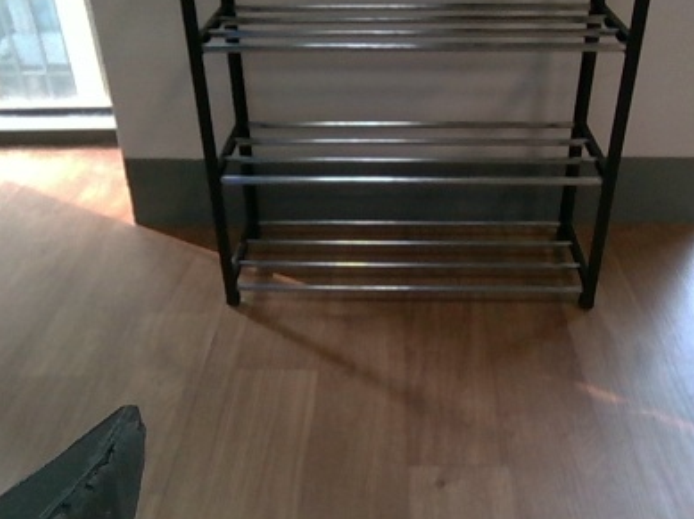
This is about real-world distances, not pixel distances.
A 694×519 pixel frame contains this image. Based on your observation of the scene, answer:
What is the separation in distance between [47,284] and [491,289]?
0.654 metres

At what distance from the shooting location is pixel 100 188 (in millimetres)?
1346

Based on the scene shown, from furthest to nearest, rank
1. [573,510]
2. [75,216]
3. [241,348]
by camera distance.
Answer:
1. [75,216]
2. [241,348]
3. [573,510]

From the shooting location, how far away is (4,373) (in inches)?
35.52

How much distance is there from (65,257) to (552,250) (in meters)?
0.762

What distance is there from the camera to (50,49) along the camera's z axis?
1.402 meters

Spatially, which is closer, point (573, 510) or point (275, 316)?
point (573, 510)

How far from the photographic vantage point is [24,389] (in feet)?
2.870

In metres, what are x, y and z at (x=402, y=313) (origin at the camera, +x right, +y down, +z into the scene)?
(0.077, 0.074, 0.980)

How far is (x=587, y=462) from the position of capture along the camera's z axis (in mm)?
743

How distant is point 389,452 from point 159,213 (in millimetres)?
623

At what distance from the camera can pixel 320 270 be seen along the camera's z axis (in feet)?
3.510

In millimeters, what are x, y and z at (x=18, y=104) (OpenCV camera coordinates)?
(-661, -313, 1467)

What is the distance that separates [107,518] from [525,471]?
714 millimetres

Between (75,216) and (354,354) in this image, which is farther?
(75,216)

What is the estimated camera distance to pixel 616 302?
3.212 feet

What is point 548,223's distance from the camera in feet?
3.711
